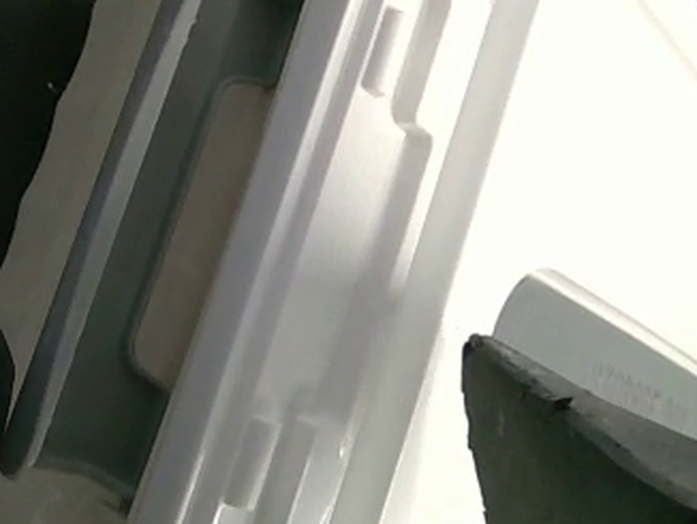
depth of the surface at (x=321, y=35)
Answer in inches. Roughly is fine. Spell it out.
five inches
From the camera, how far is the surface at (x=653, y=435)? Answer in inches. Roughly is fine. Spell it out.
four inches
What depth would a depth sensor at the camera report for the surface at (x=636, y=484)? Answer in inches. Roughly is fine. Spell it out.
three inches
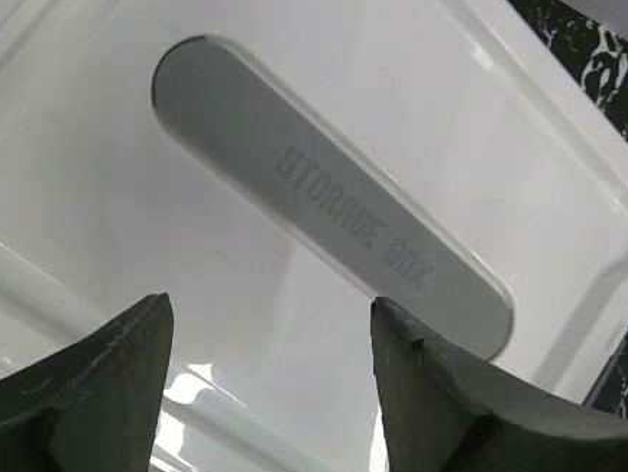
depth of the surface at (x=444, y=213)
Answer in inches. Roughly is fine. Spell it out.
eight inches
From the camera, how far is the surface at (x=86, y=220)? Answer in inches. Roughly is fine. Spell it out.
seven inches
What depth would a depth sensor at the camera report for the surface at (x=463, y=36)? Answer in inches. Roughly is fine. Spell it out.
eight inches
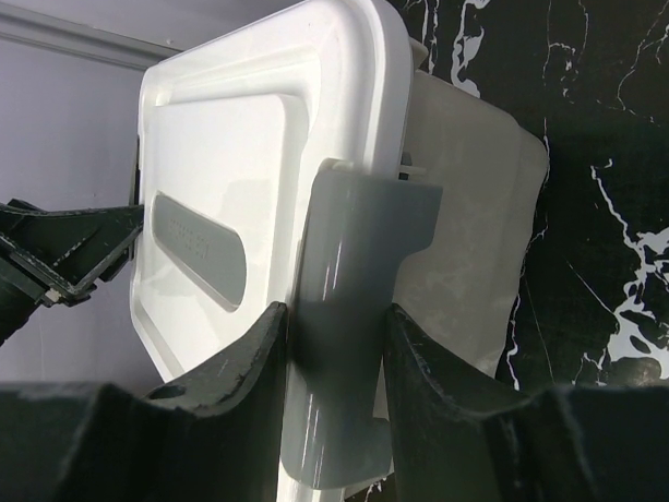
depth of the surface at (x=193, y=60)
Answer in inches. Roughly is fine. Spell it out.
nine inches
From the camera, how far is the surface at (x=351, y=140)? Answer in inches. Roughly is fine. Spell it out.
five inches
What depth would a depth sensor at the camera report for the surface at (x=465, y=315)? Answer in inches. Roughly is fine. Spell it out.
seven inches
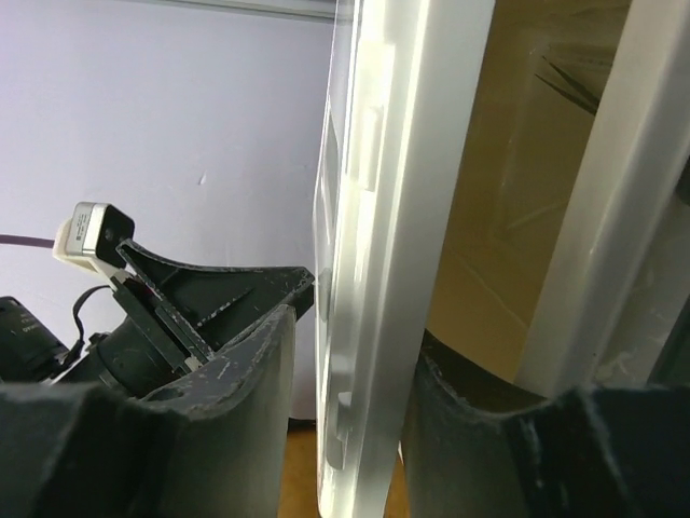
depth of the surface at (x=437, y=44)
Answer in inches. Roughly is fine. Spell it out.
three inches
From the camera, how far is the surface at (x=239, y=326)? Answer in inches. Roughly is fine. Spell it out.
ten inches
What depth would a depth sensor at the camera report for the surface at (x=307, y=31)? Answer in inches. Roughly is fine. Spell it out.
eighteen inches
